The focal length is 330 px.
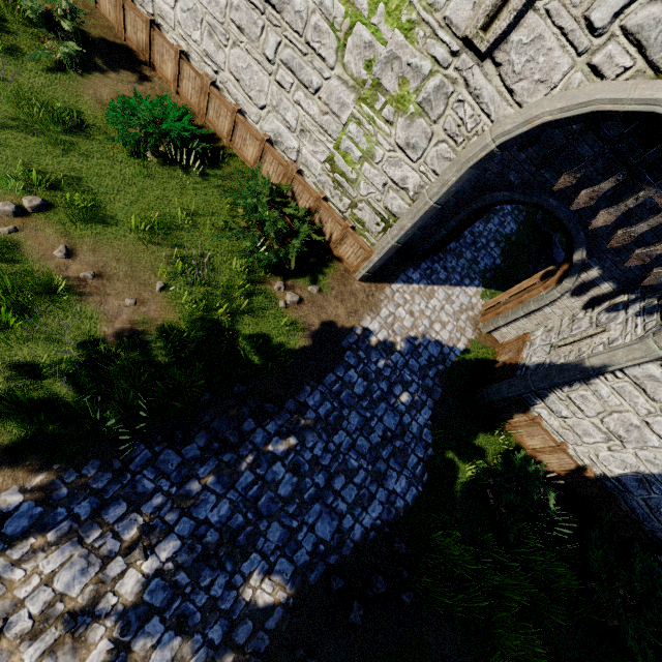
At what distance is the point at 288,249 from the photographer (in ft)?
25.5

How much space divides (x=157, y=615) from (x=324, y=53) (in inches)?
399

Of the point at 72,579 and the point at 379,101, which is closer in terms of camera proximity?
the point at 72,579

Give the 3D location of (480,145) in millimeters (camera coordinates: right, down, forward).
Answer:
(2614, -3247, 5789)

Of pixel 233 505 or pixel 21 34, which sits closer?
pixel 233 505

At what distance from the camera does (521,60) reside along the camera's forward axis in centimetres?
502

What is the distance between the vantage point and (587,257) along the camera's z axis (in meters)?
8.27

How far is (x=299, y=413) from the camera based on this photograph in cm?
707

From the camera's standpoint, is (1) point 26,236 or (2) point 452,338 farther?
(2) point 452,338

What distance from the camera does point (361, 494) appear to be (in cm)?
697

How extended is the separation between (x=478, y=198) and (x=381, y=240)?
298 cm

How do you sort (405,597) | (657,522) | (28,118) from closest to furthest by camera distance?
(405,597), (28,118), (657,522)

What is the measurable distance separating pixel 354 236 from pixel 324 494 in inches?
240

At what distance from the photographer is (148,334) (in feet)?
20.8

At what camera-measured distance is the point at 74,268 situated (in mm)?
6230

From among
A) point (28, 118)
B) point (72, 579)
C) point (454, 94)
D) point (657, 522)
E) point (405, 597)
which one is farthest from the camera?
point (657, 522)

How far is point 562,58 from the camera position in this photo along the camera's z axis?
4.77 m

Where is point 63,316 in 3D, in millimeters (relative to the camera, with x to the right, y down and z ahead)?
(-4721, -265, 5844)

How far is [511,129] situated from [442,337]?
579cm

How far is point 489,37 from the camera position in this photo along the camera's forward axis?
4973 millimetres

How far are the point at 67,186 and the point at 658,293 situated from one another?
12800 millimetres

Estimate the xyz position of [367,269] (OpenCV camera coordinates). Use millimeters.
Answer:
(985, -1652, 8883)

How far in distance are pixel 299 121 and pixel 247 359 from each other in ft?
18.5
